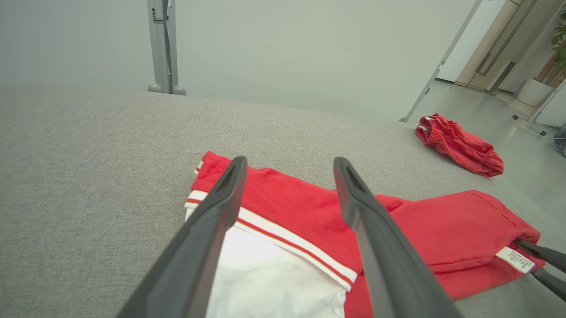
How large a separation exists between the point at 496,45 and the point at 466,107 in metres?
1.348

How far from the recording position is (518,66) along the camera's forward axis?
3.180 m

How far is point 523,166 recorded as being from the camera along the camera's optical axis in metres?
1.612

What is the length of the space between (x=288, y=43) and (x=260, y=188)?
582mm

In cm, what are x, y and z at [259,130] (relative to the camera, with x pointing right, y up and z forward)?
(-3.9, 3.6, 34.4)

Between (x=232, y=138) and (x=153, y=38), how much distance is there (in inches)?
18.54

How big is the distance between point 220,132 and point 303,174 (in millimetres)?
135

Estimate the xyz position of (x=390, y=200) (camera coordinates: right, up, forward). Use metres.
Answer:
(0.127, -0.057, 0.256)

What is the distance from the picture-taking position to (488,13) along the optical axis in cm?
265.0

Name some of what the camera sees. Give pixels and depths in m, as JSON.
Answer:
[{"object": "grey upright post", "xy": [162, 44], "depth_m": 0.579}]

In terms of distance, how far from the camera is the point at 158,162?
0.795ft

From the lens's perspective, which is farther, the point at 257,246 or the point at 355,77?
the point at 355,77

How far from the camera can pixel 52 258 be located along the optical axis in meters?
0.152

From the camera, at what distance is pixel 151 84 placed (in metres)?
0.634

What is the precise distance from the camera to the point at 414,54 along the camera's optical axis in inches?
30.21

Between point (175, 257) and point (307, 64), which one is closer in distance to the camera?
point (175, 257)

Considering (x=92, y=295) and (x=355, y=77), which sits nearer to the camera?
(x=92, y=295)

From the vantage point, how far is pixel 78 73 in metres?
0.566
